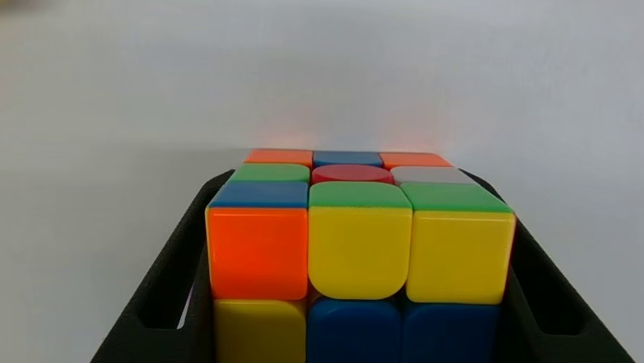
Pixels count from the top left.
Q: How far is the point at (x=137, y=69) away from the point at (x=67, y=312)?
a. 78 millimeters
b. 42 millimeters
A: a. 78 millimeters
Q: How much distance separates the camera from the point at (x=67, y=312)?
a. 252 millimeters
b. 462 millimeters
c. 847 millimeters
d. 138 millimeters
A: d. 138 millimeters
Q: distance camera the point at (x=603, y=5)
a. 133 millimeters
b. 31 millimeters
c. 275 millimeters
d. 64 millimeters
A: a. 133 millimeters
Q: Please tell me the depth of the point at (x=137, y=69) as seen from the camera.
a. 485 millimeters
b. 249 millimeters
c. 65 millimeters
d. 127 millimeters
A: d. 127 millimeters
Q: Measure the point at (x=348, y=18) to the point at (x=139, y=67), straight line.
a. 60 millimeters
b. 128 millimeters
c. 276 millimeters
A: a. 60 millimeters
